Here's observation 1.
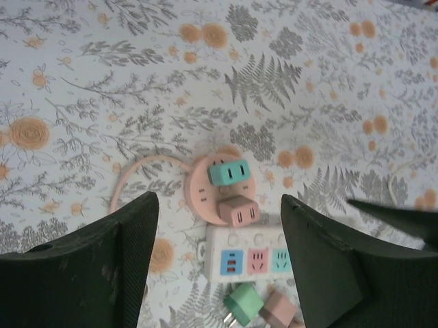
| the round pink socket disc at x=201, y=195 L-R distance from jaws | 2.2 cm to the left. |
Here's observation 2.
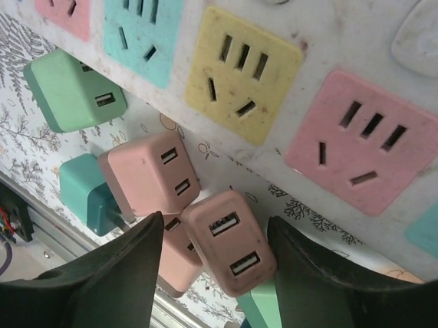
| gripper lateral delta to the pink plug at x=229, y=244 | 0.6 cm to the right. |
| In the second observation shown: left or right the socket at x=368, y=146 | Right. |
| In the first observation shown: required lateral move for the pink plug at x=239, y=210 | Right. |
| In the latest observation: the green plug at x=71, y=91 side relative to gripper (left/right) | Left. |
